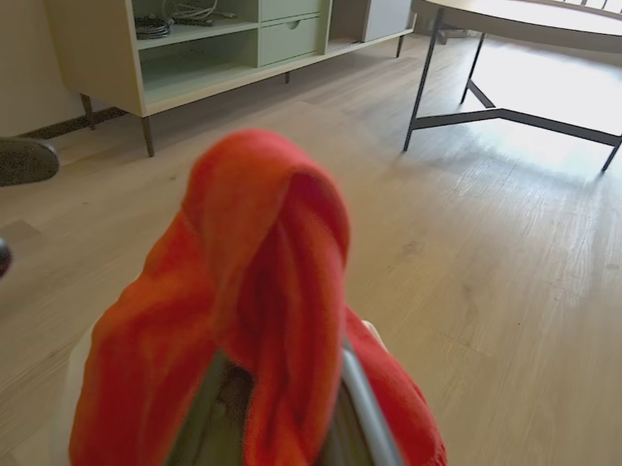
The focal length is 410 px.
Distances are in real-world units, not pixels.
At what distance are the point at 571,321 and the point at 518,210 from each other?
1.423 ft

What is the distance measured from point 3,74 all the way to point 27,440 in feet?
3.682

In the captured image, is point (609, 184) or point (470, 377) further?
point (609, 184)

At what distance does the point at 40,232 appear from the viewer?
0.964 m

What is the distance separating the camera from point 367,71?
7.595 feet

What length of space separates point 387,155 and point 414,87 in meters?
0.863

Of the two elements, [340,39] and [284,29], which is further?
[340,39]

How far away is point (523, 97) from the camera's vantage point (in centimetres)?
213.5

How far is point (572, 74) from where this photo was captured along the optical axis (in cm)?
261.9

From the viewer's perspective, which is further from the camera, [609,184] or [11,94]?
[609,184]

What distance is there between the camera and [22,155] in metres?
0.125

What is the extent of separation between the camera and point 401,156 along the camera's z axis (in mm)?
1473

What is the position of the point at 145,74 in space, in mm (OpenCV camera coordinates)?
(-593, -568, 1412)

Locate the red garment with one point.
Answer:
(256, 292)

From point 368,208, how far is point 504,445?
662 mm

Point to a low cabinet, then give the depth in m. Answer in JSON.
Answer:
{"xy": [248, 19], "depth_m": 1.446}

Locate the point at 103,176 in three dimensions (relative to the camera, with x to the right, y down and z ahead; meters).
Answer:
(-0.630, -0.169, 1.199)

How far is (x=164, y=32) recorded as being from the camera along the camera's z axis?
1181 mm

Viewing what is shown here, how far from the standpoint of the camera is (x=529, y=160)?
5.067 ft
